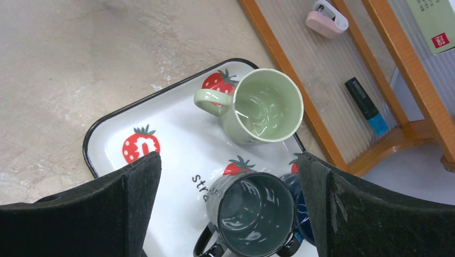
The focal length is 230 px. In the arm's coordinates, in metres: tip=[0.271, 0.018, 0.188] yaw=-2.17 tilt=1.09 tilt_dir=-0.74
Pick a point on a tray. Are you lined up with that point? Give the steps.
Tray: pixel (199, 153)
Going straight down, the gripper lands at: (197, 165)
Offset right in the picture ≈ 0.003 m
Offset up in the picture ≈ 0.017 m
Picture right, in the arm's axes = (cos(yaw), sin(yaw)) = (cos(-2.17), sin(-2.17)) = (-0.564, -0.826)
Picture up, in the arm's axes = (-sin(yaw), cos(yaw)) = (0.826, -0.564)
Move = offset right * picture right + offset up * picture up = 0.003 * (-0.564, -0.826) + 0.017 * (0.826, -0.564) = (0.012, -0.012) m
Target = tip + move = (0.271, 0.018) + (0.012, -0.012) = (0.283, 0.006) m
Distance to move = sqrt(0.012^2 + (-0.012)^2) = 0.017 m
Lined up (within 0.02 m)? 0.017 < 0.02, so yes
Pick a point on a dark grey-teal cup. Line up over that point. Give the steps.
Dark grey-teal cup: pixel (250, 202)
Going straight down, the gripper lands at: (197, 165)
Offset right in the picture ≈ 0.075 m
Offset up in the picture ≈ -0.051 m
Picture right, in the arm's axes = (cos(yaw), sin(yaw)) = (cos(-2.17), sin(-2.17)) = (-0.564, -0.826)
Picture up, in the arm's axes = (-sin(yaw), cos(yaw)) = (0.826, -0.564)
Move = offset right * picture right + offset up * picture up = 0.075 * (-0.564, -0.826) + (-0.051) * (0.826, -0.564) = (-0.084, -0.033) m
Target = tip + move = (0.271, 0.018) + (-0.084, -0.033) = (0.187, -0.015) m
Distance to move = sqrt((-0.084)^2 + (-0.033)^2) = 0.090 m
Already lined up (within 0.02 m)? 0.090 >= 0.02, so no
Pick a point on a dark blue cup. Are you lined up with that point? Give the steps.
Dark blue cup: pixel (291, 179)
Going straight down, the gripper lands at: (197, 165)
Offset right in the picture ≈ 0.118 m
Offset up in the picture ≈ -0.019 m
Picture right, in the arm's axes = (cos(yaw), sin(yaw)) = (cos(-2.17), sin(-2.17)) = (-0.564, -0.826)
Picture up, in the arm's axes = (-sin(yaw), cos(yaw)) = (0.826, -0.564)
Move = offset right * picture right + offset up * picture up = 0.118 * (-0.564, -0.826) + (-0.019) * (0.826, -0.564) = (-0.082, -0.087) m
Target = tip + move = (0.271, 0.018) + (-0.082, -0.087) = (0.189, -0.069) m
Distance to move = sqrt((-0.082)^2 + (-0.087)^2) = 0.120 m
Lined up (within 0.02 m)? 0.120 >= 0.02, so no
